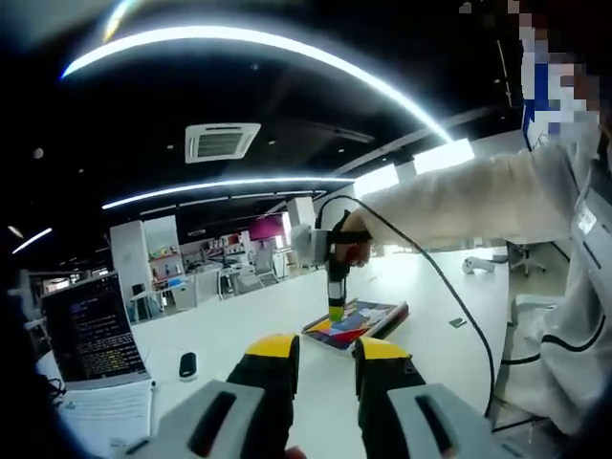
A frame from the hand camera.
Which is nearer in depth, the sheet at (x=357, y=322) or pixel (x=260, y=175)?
The sheet at (x=357, y=322).
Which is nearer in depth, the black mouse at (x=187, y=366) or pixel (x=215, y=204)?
The black mouse at (x=187, y=366).
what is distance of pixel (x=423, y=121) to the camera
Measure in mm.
2843mm.
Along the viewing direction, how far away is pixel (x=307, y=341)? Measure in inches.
16.8in.
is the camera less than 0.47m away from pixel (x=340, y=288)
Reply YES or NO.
YES.
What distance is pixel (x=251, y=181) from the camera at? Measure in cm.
388.9cm.
